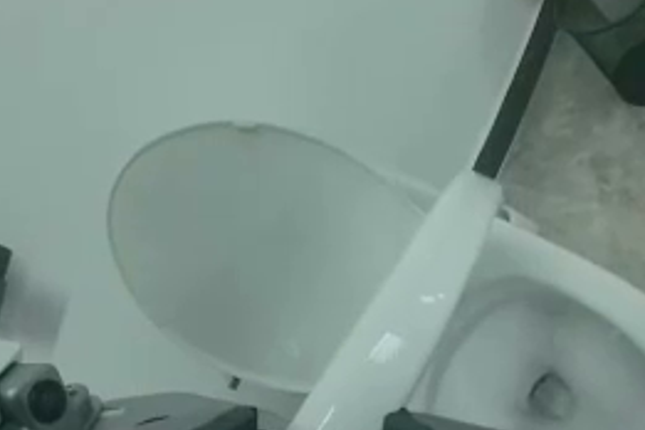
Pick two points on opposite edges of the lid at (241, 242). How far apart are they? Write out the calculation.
True span: about 33.1 cm
Edge pixels: (179, 337), (310, 140)
Apparent span = sqrt((310 - 179)^2 + (337 - 140)^2) = 237 px
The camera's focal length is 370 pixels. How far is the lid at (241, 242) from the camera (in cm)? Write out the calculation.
Distance = focal length * true span / apparent span = 370 * 33.1 / 237 = 51.7 cm
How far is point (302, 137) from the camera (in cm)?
48.1
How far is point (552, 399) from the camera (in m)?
0.52
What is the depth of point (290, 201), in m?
0.50
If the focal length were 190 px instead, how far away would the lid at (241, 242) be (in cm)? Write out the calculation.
Distance = focal length * true span / apparent span = 190 * 33.1 / 237 = 26.5 cm
